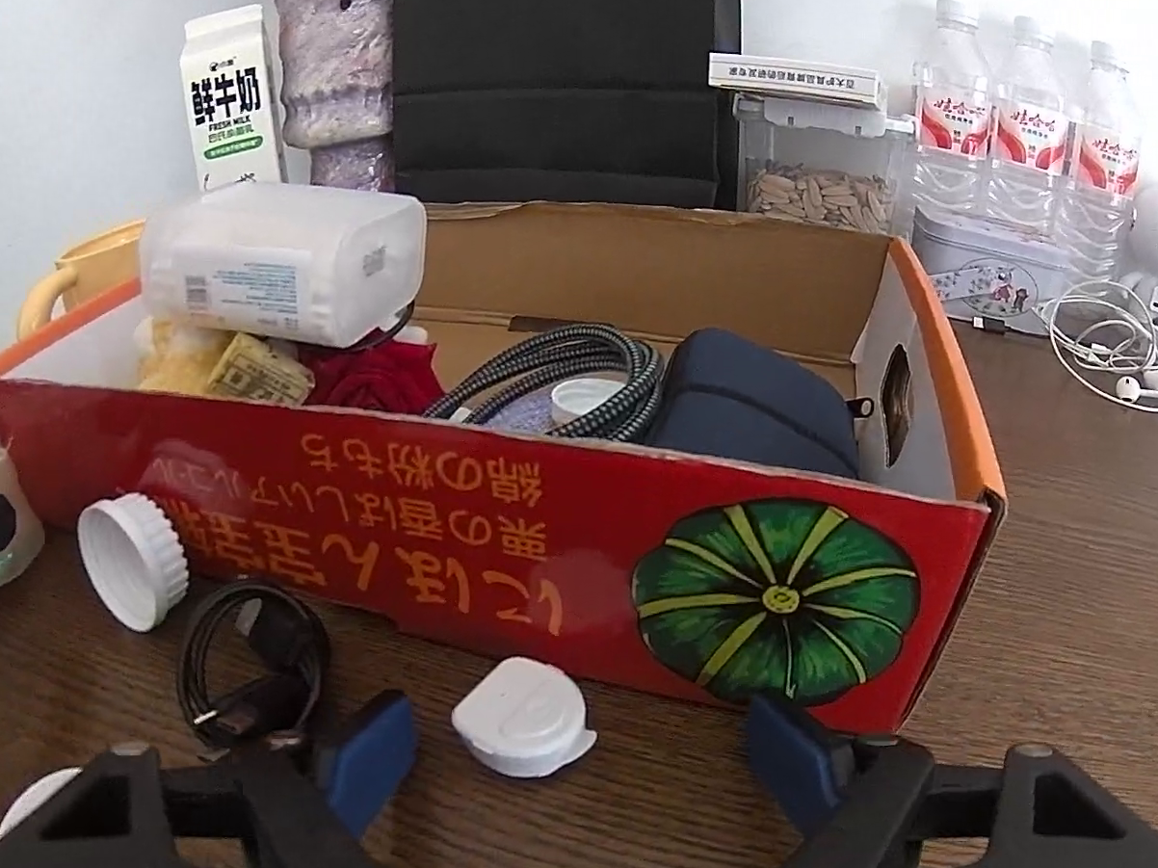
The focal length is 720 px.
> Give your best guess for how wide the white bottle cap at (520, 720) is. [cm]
2.8 centimeters
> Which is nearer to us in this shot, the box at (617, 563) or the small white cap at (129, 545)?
the box
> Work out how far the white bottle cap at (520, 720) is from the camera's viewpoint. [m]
0.154 meters
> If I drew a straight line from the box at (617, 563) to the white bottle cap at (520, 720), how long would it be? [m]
0.041 meters
